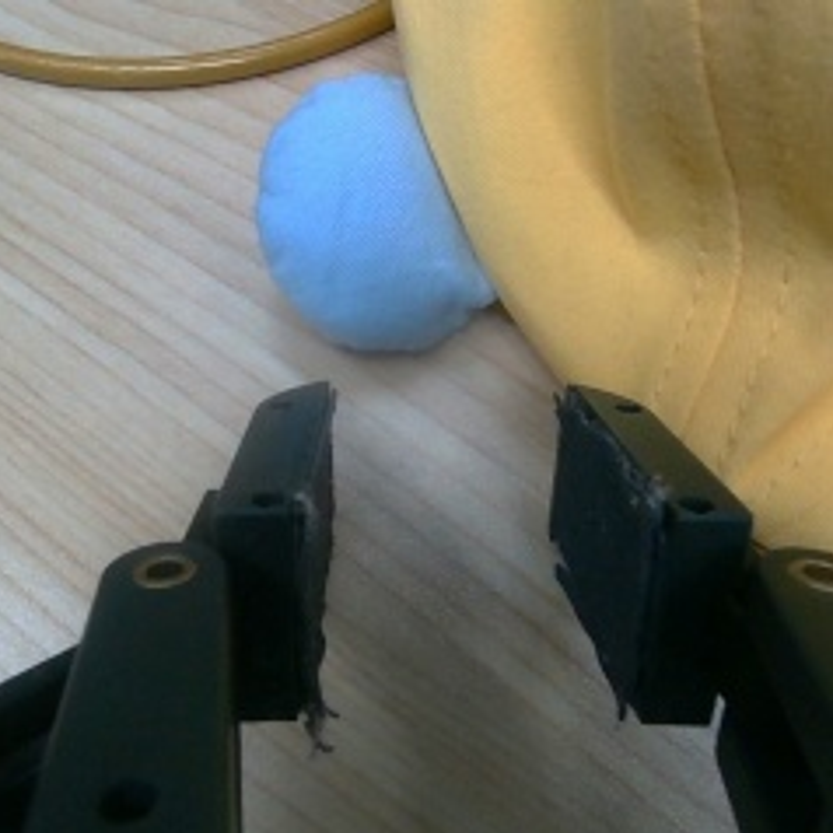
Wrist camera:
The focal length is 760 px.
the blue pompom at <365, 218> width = 2.7 centimetres
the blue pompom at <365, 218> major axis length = 4.2 centimetres
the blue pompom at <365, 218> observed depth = 10.8 centimetres
